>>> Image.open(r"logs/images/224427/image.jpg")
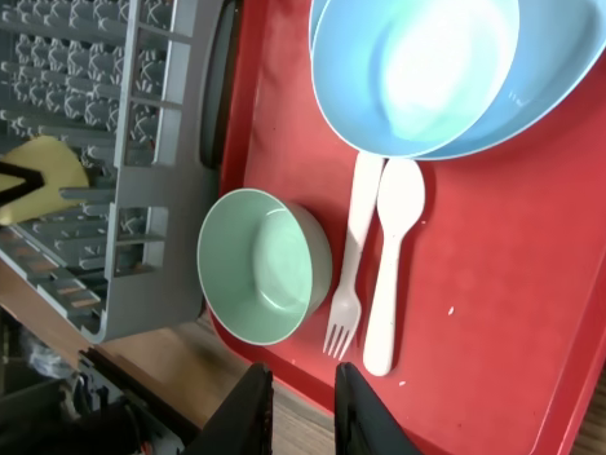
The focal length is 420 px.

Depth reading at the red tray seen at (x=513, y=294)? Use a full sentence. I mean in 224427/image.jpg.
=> The distance from the camera to the red tray seen at (x=513, y=294) comes out to 25.1 centimeters.
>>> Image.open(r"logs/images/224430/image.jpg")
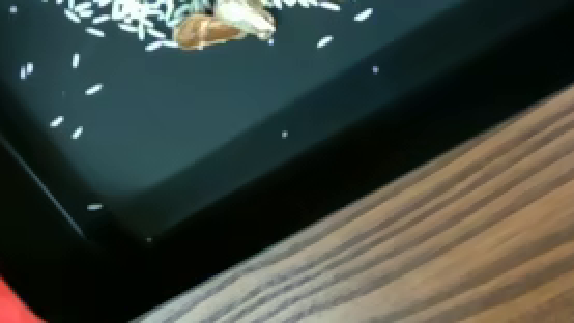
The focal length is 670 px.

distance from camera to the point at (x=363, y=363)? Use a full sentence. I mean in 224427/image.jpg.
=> The z-distance from the camera to the point at (x=363, y=363) is 31.0 centimeters.
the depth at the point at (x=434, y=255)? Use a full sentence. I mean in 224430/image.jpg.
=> Along the camera's viewing axis, the point at (x=434, y=255) is 26.9 centimeters out.
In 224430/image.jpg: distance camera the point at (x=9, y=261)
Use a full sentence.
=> The point at (x=9, y=261) lies at roughly 23.9 centimeters from the camera.
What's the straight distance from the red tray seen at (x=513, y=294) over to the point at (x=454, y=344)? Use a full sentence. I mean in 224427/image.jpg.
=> From the red tray seen at (x=513, y=294) to the point at (x=454, y=344) it is 5.2 centimeters.
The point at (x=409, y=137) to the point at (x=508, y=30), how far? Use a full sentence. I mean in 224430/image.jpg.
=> The straight-line distance between the point at (x=409, y=137) and the point at (x=508, y=30) is 5.0 centimeters.
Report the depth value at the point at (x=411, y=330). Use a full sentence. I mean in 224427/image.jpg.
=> The depth of the point at (x=411, y=330) is 29.3 centimeters.
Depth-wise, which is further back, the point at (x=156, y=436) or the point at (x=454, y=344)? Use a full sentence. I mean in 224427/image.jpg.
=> Between the point at (x=454, y=344) and the point at (x=156, y=436), the one that lies farther from the camera is the point at (x=156, y=436).
